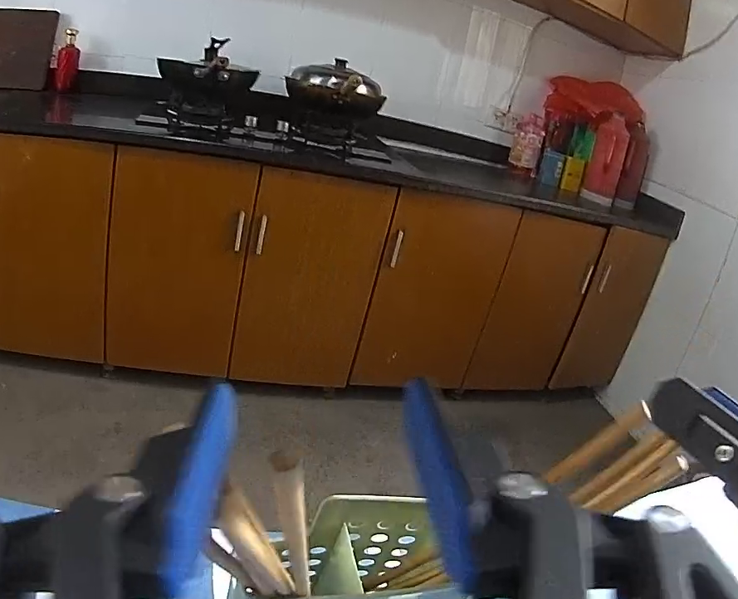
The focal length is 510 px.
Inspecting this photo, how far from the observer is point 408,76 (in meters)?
1.766

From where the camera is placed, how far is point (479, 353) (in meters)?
1.700

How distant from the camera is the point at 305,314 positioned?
145.7 cm

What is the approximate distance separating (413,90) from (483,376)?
3.520 feet

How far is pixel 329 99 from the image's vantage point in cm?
138.1

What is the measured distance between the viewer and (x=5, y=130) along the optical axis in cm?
98.7

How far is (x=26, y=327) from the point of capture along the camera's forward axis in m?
1.242

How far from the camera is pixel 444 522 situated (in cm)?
9.5

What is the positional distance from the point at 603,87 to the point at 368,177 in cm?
125.4

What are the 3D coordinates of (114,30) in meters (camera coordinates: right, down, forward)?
(-0.860, -0.920, 1.411)

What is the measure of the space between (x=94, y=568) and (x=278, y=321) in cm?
140.1

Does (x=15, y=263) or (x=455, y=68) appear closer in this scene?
(x=15, y=263)

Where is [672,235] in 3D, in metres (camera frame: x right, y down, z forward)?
(1.176, -0.226, 1.704)

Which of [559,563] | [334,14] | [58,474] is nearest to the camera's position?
[559,563]

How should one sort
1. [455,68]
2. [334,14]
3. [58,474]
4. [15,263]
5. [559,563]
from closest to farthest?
1. [559,563]
2. [58,474]
3. [15,263]
4. [334,14]
5. [455,68]

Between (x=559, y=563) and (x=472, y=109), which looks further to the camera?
(x=472, y=109)

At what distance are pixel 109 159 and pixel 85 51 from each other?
0.682 meters

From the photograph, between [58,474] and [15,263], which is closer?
[58,474]

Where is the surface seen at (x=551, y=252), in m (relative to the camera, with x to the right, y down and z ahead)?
(0.596, -0.145, 1.583)

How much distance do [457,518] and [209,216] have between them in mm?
1261

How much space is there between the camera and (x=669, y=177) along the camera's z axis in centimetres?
175.4

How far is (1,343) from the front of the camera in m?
1.239

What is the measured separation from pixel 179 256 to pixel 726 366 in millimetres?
1792
